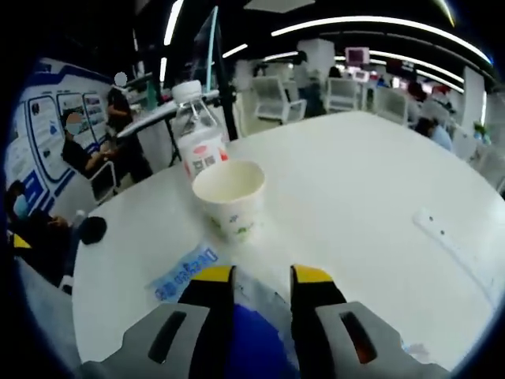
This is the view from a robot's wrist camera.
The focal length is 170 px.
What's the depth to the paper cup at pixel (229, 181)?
about 17.7cm
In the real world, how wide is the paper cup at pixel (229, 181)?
about 6.1cm
